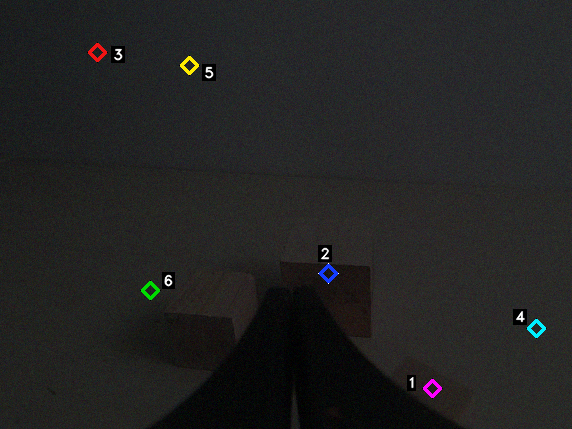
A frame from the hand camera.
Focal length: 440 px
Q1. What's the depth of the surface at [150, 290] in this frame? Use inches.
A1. The depth is 19.5 inches.

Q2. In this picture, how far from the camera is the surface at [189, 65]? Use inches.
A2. Close to 28.6 inches.

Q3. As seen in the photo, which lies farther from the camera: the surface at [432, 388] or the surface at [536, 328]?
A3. I'd go with the surface at [536, 328].

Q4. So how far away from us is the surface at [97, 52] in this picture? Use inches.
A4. The camera is 30.6 inches from the surface at [97, 52].

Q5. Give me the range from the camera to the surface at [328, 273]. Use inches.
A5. Roughly 14.8 inches.

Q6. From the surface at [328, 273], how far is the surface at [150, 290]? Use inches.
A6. It's about 8.9 inches.

